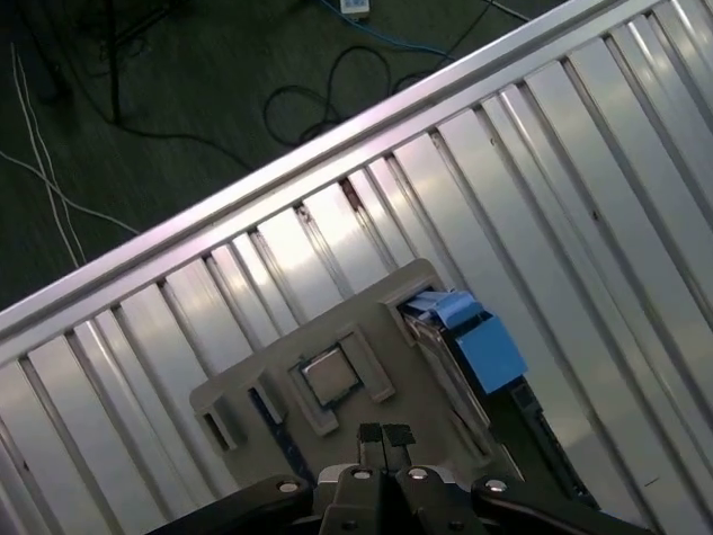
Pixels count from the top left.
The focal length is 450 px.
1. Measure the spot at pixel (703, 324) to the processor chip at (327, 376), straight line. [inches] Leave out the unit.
11.6
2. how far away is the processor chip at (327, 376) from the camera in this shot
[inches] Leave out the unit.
12.7
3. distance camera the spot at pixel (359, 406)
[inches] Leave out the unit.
13.0
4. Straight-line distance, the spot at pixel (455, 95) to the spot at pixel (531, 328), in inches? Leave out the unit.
7.5
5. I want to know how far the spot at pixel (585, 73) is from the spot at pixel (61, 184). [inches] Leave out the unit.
50.3
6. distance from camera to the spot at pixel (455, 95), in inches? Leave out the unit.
13.8
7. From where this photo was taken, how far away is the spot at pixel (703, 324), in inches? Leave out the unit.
13.7
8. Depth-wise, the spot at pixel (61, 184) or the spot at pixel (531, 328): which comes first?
spot at pixel (531, 328)
